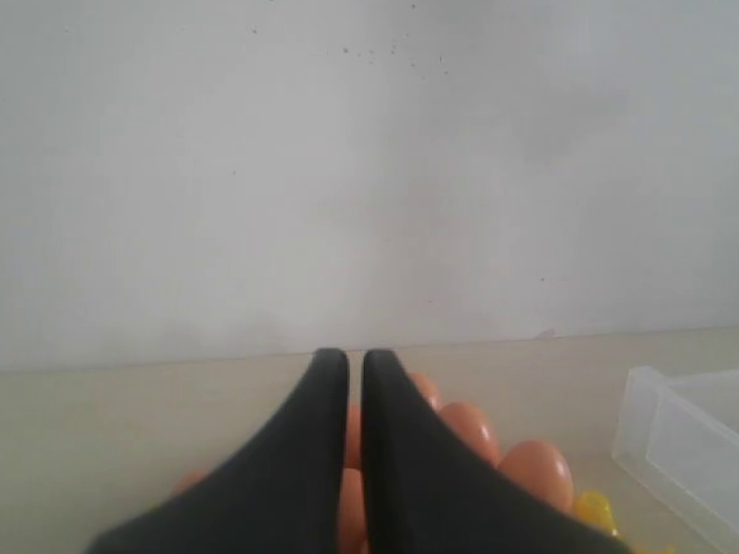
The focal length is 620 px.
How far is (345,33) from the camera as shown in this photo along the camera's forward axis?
50.3 cm

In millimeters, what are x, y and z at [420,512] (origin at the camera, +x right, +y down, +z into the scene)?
(5, 23, 62)

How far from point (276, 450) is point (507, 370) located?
53.9 centimetres

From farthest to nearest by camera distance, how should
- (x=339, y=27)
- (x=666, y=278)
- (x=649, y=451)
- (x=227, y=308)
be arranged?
1. (x=666, y=278)
2. (x=227, y=308)
3. (x=339, y=27)
4. (x=649, y=451)

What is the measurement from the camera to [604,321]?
26.37 inches

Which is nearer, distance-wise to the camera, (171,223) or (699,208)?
(171,223)

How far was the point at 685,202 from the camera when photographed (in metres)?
0.630

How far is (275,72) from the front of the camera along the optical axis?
50.4 centimetres

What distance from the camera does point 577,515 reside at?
0.323m

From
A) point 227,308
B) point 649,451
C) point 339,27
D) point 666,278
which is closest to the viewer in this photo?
point 649,451

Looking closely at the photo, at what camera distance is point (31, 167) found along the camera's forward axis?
495 millimetres

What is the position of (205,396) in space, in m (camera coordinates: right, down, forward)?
(-0.140, 0.102, 0.540)

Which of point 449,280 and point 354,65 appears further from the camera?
point 449,280

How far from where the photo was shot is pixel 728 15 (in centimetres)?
55.9

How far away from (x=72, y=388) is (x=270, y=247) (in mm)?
207

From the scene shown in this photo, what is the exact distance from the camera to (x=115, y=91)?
0.486m

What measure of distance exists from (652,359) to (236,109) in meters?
0.461

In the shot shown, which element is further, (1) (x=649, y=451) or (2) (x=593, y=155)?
(2) (x=593, y=155)

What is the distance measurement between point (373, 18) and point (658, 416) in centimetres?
36.7

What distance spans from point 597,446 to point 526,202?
230mm

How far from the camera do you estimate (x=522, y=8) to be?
0.522 meters

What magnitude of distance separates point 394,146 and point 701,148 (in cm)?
30.6

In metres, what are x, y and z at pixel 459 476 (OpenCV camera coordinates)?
(0.010, 0.022, 0.071)
